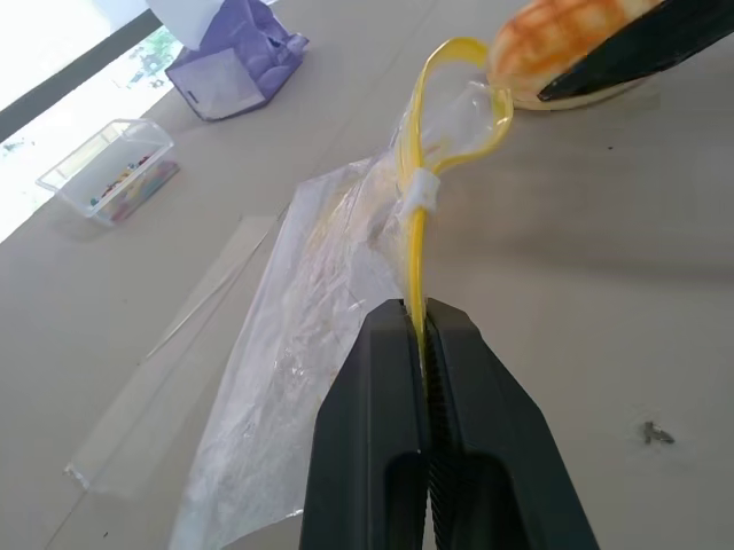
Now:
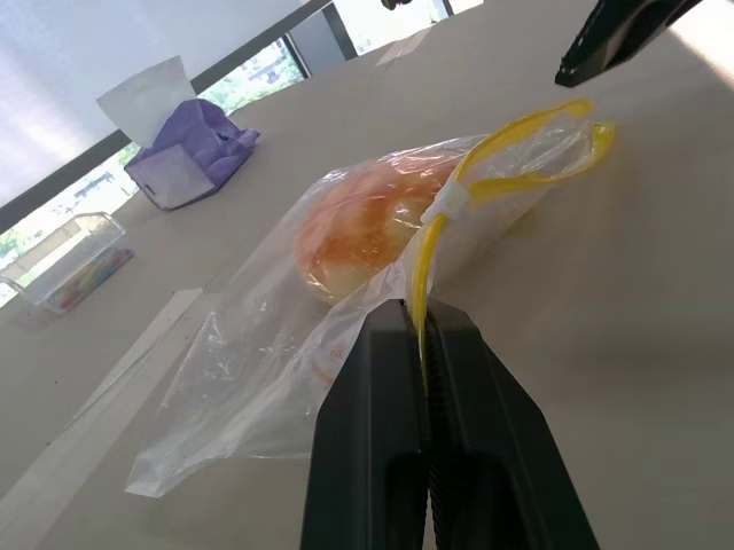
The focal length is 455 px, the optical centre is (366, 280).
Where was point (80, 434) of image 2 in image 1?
[172, 361]
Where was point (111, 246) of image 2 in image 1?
[159, 159]
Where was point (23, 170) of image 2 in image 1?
[39, 59]
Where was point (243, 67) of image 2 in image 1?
out of view
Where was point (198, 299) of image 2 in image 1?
[274, 229]
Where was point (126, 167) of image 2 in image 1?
[168, 69]
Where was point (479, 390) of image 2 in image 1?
on the gripper
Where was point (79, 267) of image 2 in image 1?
[127, 179]
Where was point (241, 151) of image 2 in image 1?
[291, 60]
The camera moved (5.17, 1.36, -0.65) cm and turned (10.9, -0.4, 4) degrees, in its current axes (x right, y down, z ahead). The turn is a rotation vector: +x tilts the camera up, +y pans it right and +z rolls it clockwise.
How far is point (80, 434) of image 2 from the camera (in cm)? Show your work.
In image 1: (172, 361)
Lens distortion: small
Corrected for the turn = (172, 361) rotated by (-10.9, 0.4, -4) degrees = (174, 469)
Parallax in x = 174 - 80 = 94 px
Pixels from centre = 174 - 366 = -192 px
Depth = (focal length × move right - pixels from centre × move ahead) / parallax = (455 × 5.17 - (-192) × (-0.65)) / 94 = (2352.35 - 124.8) / 94 = 2227.55 / 94 = 23.7 cm
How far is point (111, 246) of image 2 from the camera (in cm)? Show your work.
In image 1: (159, 159)
Lens distortion: small
Corrected for the turn = (159, 159) rotated by (-10.9, 0.4, -4) degrees = (164, 262)
Parallax in x = 164 - 111 = 53 px
Pixels from centre = 164 - 366 = -202 px
Depth = (focal length × move right - pixels from centre × move ahead) / parallax = (455 × 5.17 - (-202) × (-0.65)) / 53 = (2352.35 - 131.3) / 53 = 2221.05 / 53 = 41.9 cm
